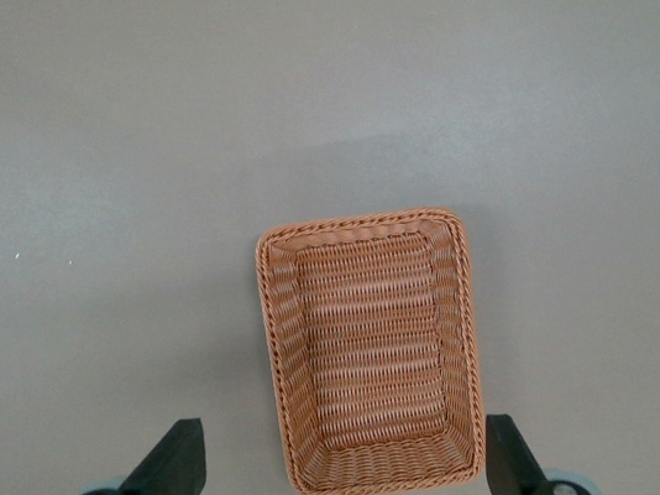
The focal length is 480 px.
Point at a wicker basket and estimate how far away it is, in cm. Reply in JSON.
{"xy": [365, 295], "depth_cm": 60.7}
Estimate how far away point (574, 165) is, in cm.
58.9
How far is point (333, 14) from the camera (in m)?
0.568
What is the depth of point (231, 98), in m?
0.581
